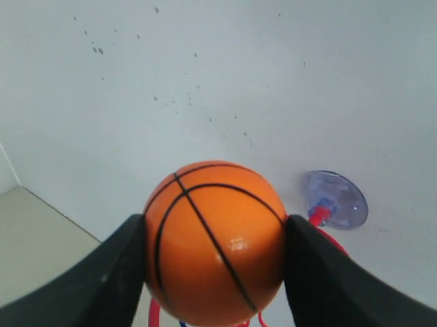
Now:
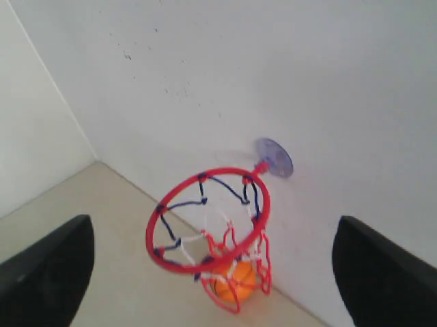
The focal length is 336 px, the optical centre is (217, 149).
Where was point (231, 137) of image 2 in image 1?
[258, 168]
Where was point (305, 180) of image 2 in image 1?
[384, 232]
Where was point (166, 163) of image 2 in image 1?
[132, 196]
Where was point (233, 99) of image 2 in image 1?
[282, 114]
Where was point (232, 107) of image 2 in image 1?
[275, 127]
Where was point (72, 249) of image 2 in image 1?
on the gripper
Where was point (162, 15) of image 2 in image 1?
out of view
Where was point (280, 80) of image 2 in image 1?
[389, 88]
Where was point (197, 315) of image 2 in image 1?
out of view
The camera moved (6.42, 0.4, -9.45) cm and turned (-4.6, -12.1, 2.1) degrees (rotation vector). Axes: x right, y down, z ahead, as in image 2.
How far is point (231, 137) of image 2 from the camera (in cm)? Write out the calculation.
In image 1: (258, 168)
Lens distortion: small
Corrected for the turn = (258, 168) rotated by (4.6, 12.1, -2.1) degrees = (333, 138)
Parallax in x = 333 - 231 = 102 px
Pixels from centre = 333 - 217 = 116 px
Depth = (focal length * move right - pixels from centre * move ahead) / parallax = (336 * 6.42 - 116 * (-9.45)) / 102 = (2157.12 - (-1096.2)) / 102 = 3253.32 / 102 = 31.9 cm
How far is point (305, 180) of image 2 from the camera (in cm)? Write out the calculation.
In image 1: (384, 232)
Lens distortion: small
Corrected for the turn = (384, 232) rotated by (4.6, 12.1, -2.1) degrees = (483, 205)
Parallax in x = 483 - 305 = 178 px
Pixels from centre = 483 - 217 = 266 px
Depth = (focal length * move right - pixels from centre * move ahead) / parallax = (336 * 6.42 - 266 * (-9.45)) / 178 = (2157.12 - (-2513.7)) / 178 = 4670.82 / 178 = 26.2 cm
